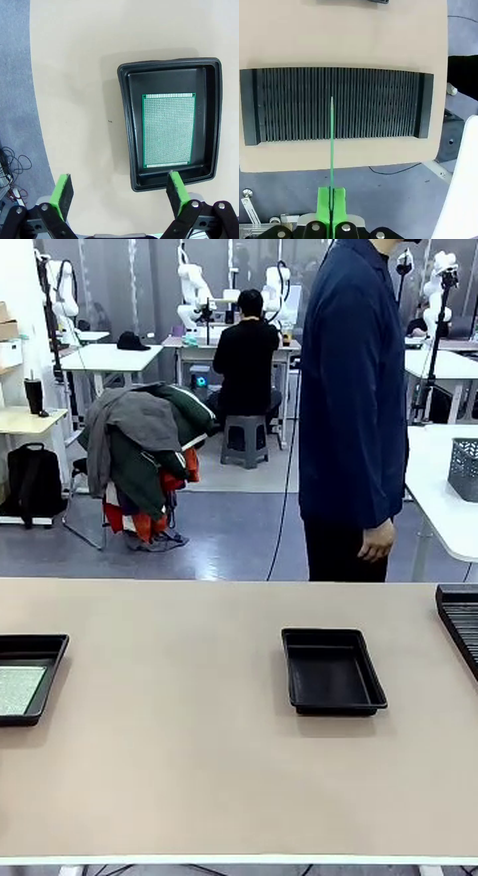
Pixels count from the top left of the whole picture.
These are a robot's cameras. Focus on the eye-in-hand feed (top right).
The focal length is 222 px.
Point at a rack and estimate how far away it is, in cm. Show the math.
Location: (284, 104)
Opposite edges: (335, 67), (338, 139)
Span in pixels = √((338 − 335)² + (139 − 67)²) = 72 px
True span ≈ 17.9 cm
Distance = focal length × true span / span in pixels = 222 × 17.9 / 72 = 55.2 cm
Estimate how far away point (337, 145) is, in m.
0.592
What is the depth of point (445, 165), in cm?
168.9
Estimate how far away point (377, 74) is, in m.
0.532
